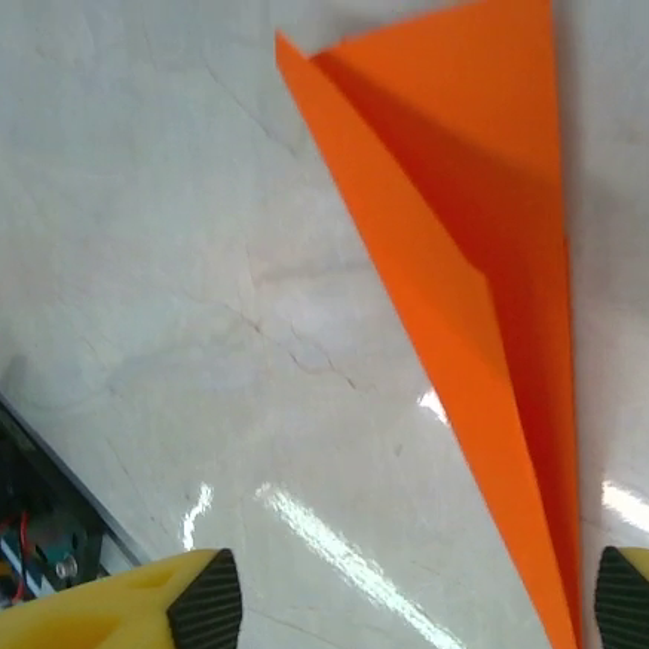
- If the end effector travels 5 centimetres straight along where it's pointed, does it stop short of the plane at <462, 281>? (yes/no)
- Yes
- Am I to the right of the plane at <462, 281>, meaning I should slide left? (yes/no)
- No
